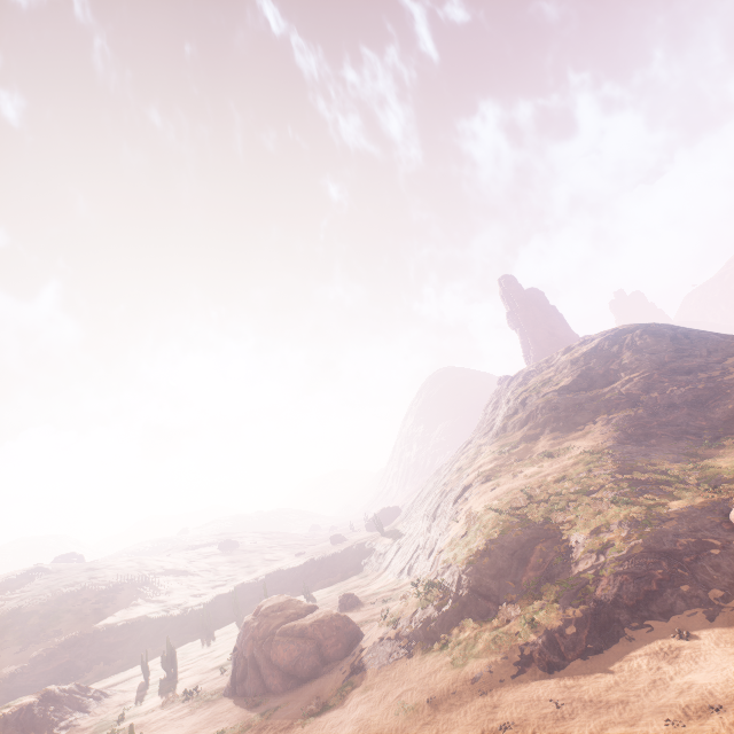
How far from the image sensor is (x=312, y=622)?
26.5 meters

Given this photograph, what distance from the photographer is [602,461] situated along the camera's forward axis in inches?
1252

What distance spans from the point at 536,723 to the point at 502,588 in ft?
27.4

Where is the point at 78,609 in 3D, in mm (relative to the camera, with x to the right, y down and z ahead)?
(-48704, 40957, 61969)

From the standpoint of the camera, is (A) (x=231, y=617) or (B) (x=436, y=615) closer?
(B) (x=436, y=615)

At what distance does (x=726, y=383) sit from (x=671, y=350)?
37.7ft

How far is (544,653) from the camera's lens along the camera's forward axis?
1742 centimetres

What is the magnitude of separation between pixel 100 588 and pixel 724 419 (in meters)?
95.9

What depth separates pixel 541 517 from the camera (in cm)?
2648

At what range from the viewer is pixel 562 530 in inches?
961

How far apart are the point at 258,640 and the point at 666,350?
5724cm

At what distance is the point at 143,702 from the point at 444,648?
30364mm

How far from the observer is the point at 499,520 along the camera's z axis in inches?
1093

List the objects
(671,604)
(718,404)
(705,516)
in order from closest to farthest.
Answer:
1. (671,604)
2. (705,516)
3. (718,404)

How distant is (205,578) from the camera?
75375 mm

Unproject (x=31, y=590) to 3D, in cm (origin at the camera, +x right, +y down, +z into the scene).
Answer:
(-6244, 4152, 6831)

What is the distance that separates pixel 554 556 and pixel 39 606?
82.5 metres

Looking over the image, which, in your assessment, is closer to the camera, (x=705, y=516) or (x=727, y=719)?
(x=727, y=719)

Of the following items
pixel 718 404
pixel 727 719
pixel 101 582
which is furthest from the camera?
pixel 101 582

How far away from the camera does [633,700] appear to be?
44.7 feet

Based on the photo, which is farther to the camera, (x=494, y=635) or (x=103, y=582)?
(x=103, y=582)

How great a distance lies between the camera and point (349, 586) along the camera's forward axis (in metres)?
55.0

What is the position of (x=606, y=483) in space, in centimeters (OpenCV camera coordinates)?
(1843, 897, 2828)
